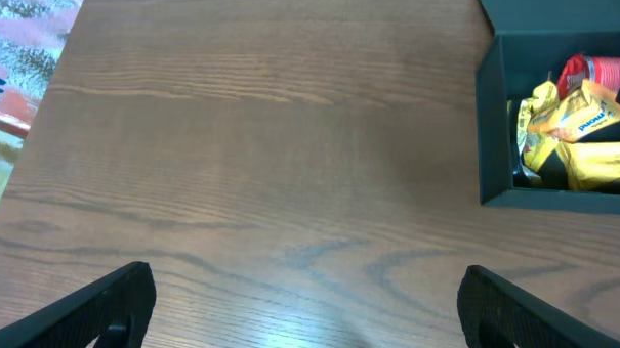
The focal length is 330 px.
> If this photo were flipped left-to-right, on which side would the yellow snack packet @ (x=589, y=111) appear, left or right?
Left.
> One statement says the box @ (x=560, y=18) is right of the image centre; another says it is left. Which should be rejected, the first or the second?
The second.
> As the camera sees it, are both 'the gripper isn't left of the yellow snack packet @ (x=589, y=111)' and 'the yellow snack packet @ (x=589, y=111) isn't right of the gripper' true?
No.
